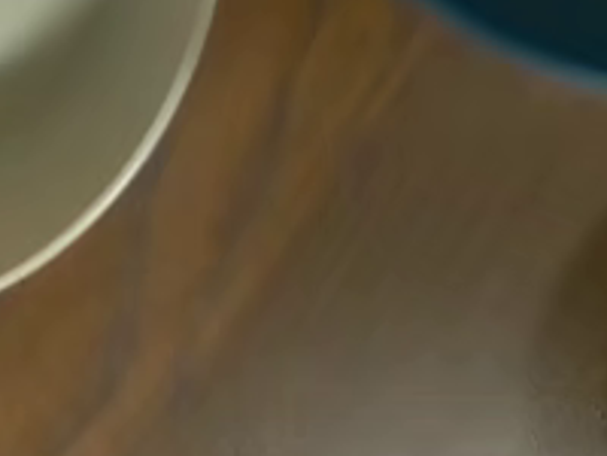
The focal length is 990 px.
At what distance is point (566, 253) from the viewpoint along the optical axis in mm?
242

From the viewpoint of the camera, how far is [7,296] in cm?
25.1

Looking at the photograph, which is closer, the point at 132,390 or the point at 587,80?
the point at 587,80

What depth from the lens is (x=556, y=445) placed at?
25.0 cm

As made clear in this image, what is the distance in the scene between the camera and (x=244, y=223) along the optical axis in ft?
0.804

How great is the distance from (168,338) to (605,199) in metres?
0.111

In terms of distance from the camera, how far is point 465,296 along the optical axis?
24.5 centimetres

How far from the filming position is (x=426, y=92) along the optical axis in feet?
0.782

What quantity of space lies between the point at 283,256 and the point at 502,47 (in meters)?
0.088

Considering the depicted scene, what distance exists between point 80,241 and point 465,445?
111 mm

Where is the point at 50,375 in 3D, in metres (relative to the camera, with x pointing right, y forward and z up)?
(-0.067, 0.254, -0.039)

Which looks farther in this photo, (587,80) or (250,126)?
(250,126)

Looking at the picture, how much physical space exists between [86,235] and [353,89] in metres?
0.075

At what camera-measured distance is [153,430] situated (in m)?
0.254

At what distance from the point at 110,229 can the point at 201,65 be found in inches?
1.83

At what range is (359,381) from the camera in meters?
0.249

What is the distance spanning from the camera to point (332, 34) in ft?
0.779

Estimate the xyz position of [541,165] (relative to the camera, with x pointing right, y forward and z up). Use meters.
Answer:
(0.055, 0.240, 0.014)

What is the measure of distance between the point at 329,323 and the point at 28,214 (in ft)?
0.261

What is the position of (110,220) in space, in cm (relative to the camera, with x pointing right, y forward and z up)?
(-4.9, 24.7, 0.2)
